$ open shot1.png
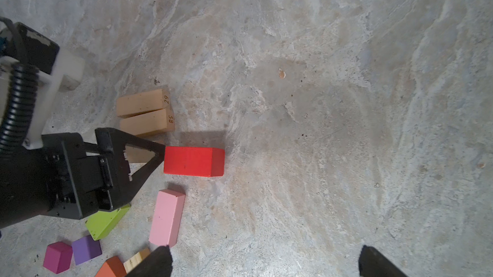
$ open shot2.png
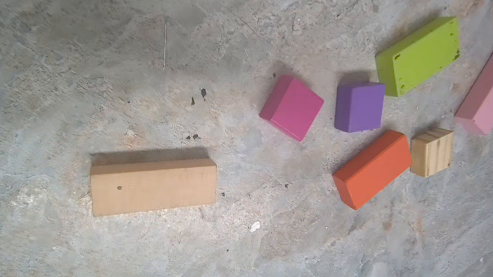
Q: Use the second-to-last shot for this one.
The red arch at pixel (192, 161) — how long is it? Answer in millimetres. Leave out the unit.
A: 67
